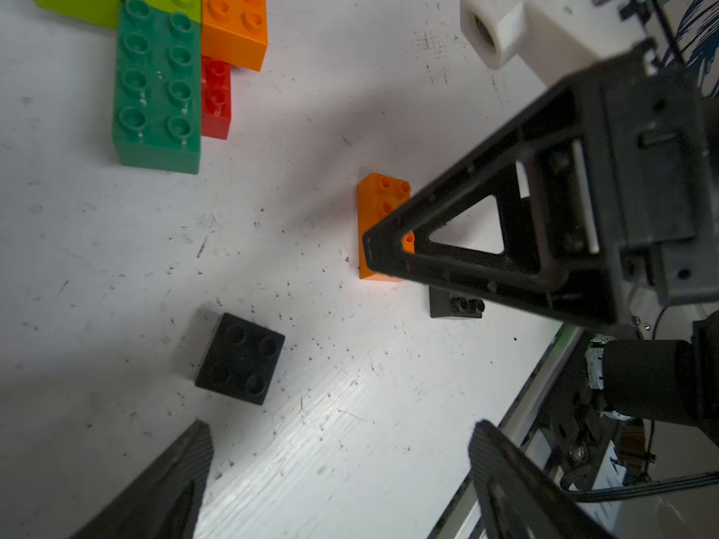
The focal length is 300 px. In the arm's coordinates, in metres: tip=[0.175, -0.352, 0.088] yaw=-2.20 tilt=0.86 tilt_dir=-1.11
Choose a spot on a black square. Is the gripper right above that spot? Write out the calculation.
Black square: pixel (237, 369)
Going straight down, the gripper lands at: (270, 401)
Gap right in the image ≈ -0.022 m
Gap up in the image ≈ 0.016 m
Image right, in the arm's axes = (cos(yaw), sin(yaw)) = (cos(-2.20), sin(-2.20)) = (-0.589, -0.808)
Image up, in the arm's axes = (-sin(yaw), cos(yaw)) = (0.808, -0.589)
Move = gap right × image right + gap up × image up = -0.022 × (-0.589, -0.808) + 0.016 × (0.808, -0.589) = (0.026, 0.008) m
New position = tip + move = (0.175, -0.352) + (0.026, 0.008) = (0.201, -0.344) m
Distance to move = √(0.026² + 0.008²) = 0.027 m
Lined up (within 0.02 m)? 0.027 ≥ 0.02, so no
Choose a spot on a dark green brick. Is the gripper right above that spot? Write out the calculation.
Dark green brick: pixel (157, 94)
Going straight down, the gripper lands at: (270, 401)
Gap right in the image ≈ -0.067 m
Gap up in the image ≈ 0.123 m
Image right, in the arm's axes = (cos(yaw), sin(yaw)) = (cos(-2.20), sin(-2.20)) = (-0.589, -0.808)
Image up, in the arm's axes = (-sin(yaw), cos(yaw)) = (0.808, -0.589)
Move = gap right × image right + gap up × image up = -0.067 × (-0.589, -0.808) + 0.123 × (0.808, -0.589) = (0.139, -0.018) m
New position = tip + move = (0.175, -0.352) + (0.139, -0.018) = (0.314, -0.370) m
Distance to move = √(0.139² + (-0.018)²) = 0.140 m
Lined up (within 0.02 m)? 0.140 ≥ 0.02, so no
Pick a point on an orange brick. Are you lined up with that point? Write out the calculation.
Orange brick: pixel (234, 38)
Going straight down, the gripper lands at: (270, 401)
Gap right in the image ≈ -0.039 m
Gap up in the image ≈ 0.167 m
Image right, in the arm's axes = (cos(yaw), sin(yaw)) = (cos(-2.20), sin(-2.20)) = (-0.589, -0.808)
Image up, in the arm's axes = (-sin(yaw), cos(yaw)) = (0.808, -0.589)
Move = gap right × image right + gap up × image up = -0.039 × (-0.589, -0.808) + 0.167 × (0.808, -0.589) = (0.158, -0.067) m
New position = tip + move = (0.175, -0.352) + (0.158, -0.067) = (0.333, -0.419) m
Distance to move = √(0.158² + (-0.067)²) = 0.172 m
Lined up (within 0.02 m)? 0.172 ≥ 0.02, so no
